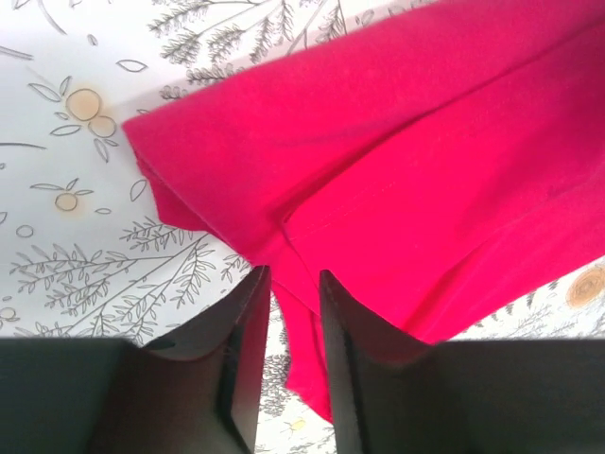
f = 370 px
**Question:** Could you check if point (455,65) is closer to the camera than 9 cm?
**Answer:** no

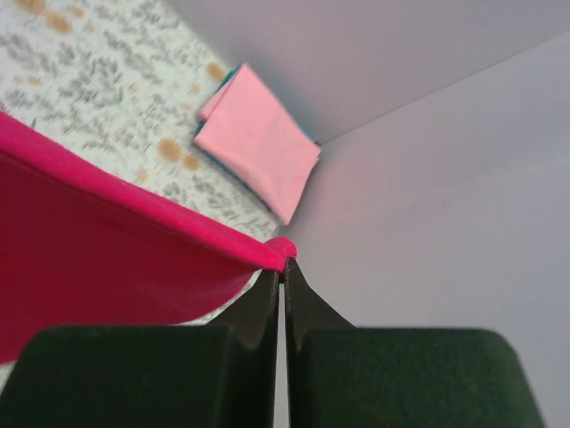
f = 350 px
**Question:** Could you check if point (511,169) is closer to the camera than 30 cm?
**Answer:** no

